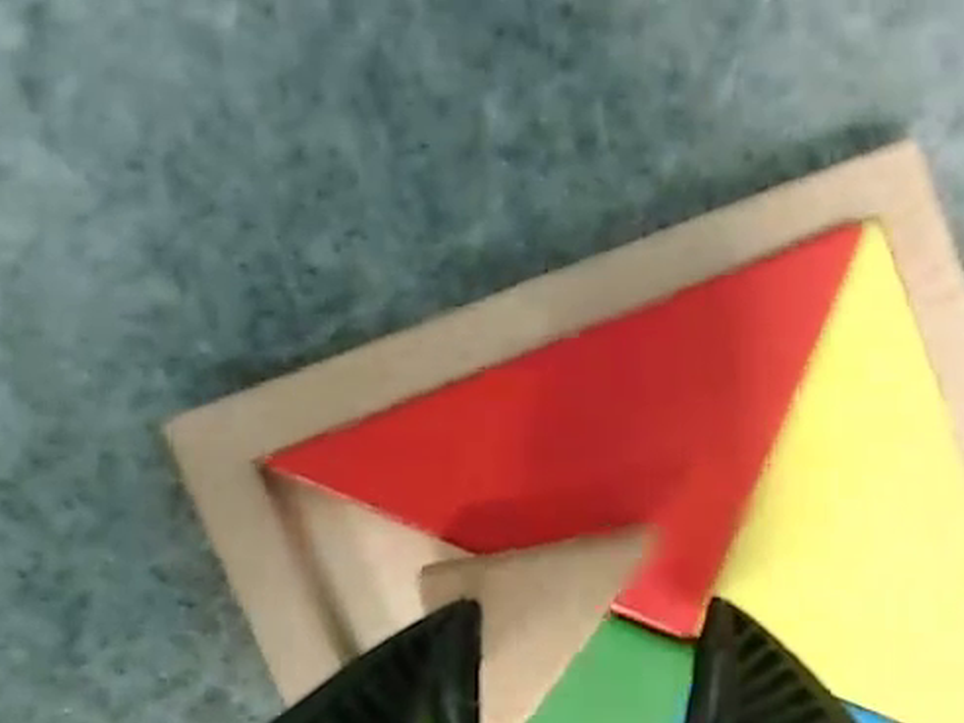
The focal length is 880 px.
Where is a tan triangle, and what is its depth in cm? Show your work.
Pixel: (544, 596)
Edge pixels: (422, 573), (560, 677)
Size in pixels = √((560 - 422)² + (677 - 573)²) = 173 px
True size ≈ 2.6 cm
Distance from the camera = focal length · true size / size in pixels = 880 · 2.6 / 173 = 13.2 cm
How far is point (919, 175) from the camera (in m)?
0.135
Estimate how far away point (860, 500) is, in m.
0.138
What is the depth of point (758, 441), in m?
0.135
